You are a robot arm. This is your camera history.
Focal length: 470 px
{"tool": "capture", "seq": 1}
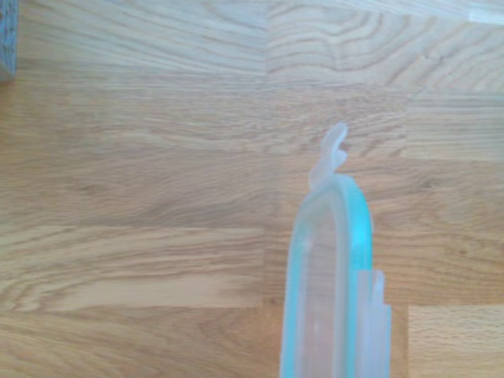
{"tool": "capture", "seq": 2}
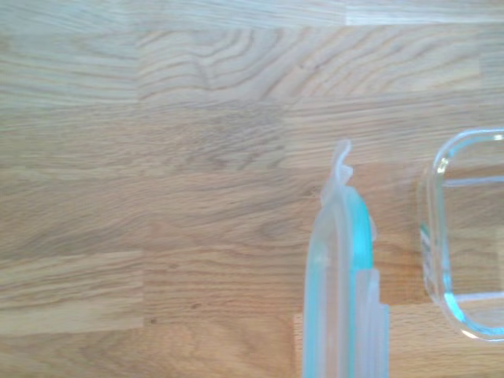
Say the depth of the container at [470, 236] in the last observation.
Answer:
34.1 cm.
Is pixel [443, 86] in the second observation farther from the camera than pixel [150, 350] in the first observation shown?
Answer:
Yes.
